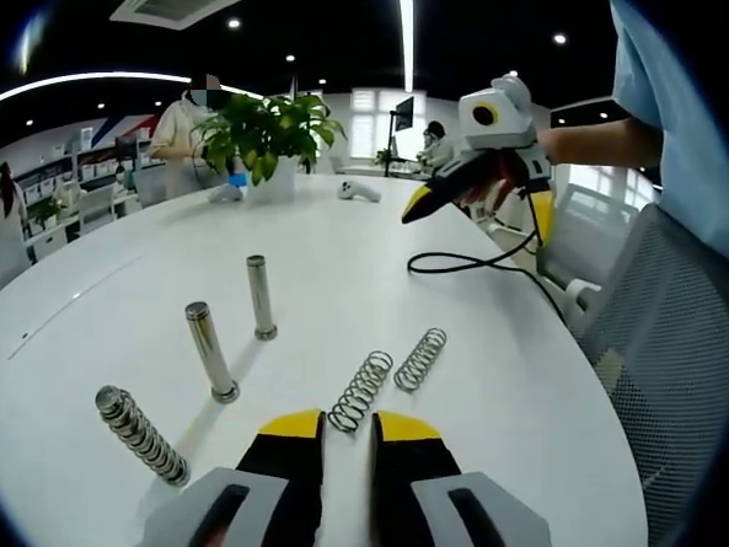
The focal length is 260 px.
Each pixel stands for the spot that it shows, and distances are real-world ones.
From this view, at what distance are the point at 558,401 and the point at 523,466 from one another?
0.061m

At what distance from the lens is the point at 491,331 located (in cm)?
18.9

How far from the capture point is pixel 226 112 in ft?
1.612

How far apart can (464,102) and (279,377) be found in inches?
11.66

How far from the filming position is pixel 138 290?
208 mm

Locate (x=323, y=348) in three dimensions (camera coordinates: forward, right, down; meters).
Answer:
(0.164, -0.027, 0.049)

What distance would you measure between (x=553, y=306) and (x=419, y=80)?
541.9 centimetres

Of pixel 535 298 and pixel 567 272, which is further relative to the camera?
pixel 567 272

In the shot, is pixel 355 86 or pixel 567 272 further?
pixel 355 86

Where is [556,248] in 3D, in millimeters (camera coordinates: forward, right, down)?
(920, 851, -126)

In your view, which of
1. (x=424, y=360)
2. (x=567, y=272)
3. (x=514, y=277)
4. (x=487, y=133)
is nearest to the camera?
(x=424, y=360)

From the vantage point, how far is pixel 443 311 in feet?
0.702

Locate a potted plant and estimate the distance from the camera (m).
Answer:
[263,134], 0.530 m

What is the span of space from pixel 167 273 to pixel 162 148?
3.709 feet

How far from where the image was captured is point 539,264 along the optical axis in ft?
3.356

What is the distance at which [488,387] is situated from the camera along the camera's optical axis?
0.136 m

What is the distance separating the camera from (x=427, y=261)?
0.316 m

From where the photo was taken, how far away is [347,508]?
2.83 inches
